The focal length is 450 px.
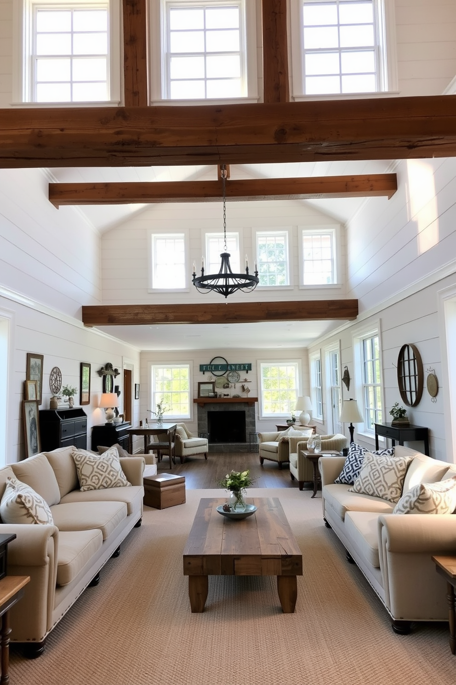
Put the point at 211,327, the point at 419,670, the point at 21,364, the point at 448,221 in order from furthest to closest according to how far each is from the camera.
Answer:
the point at 211,327 > the point at 21,364 > the point at 448,221 > the point at 419,670

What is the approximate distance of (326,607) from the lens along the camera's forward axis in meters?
2.98

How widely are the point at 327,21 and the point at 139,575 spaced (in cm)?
537

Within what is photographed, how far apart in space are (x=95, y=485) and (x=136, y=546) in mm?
720

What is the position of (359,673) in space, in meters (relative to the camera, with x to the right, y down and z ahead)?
(0.66, 1.66, 2.28)

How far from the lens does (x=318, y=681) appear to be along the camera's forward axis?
2.21 metres

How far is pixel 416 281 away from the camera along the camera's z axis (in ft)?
15.1

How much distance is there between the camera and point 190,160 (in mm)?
3094

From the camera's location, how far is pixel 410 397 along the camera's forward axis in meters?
4.86

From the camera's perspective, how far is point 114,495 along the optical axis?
433 cm

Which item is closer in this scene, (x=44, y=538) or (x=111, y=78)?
(x=44, y=538)

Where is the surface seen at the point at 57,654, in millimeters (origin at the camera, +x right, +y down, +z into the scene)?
(-934, 1710, 2488)

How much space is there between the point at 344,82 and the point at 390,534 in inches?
162

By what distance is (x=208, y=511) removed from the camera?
407cm

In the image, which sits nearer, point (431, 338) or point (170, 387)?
point (431, 338)

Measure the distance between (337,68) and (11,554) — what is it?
4.88 metres

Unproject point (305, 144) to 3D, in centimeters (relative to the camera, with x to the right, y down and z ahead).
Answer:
(50, -128, 294)

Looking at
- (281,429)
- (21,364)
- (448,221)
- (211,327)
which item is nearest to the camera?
(448,221)

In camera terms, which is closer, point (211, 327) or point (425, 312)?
point (425, 312)

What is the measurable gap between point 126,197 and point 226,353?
6.54m

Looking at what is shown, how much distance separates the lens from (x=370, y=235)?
20.7 ft

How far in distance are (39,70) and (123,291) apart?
3.60 metres

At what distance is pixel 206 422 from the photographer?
37.7ft
